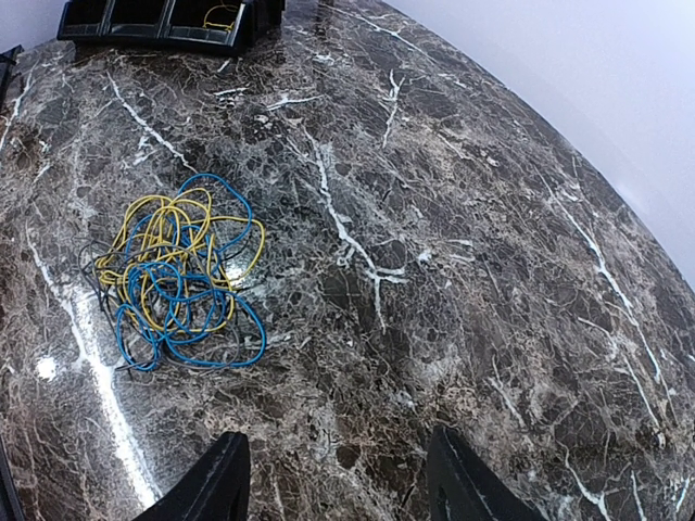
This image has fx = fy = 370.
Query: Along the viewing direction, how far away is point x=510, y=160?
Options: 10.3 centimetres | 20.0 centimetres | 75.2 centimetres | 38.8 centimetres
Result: 38.8 centimetres
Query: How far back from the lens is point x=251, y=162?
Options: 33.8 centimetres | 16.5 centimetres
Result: 33.8 centimetres
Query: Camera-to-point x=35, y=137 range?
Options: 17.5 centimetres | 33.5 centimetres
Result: 33.5 centimetres
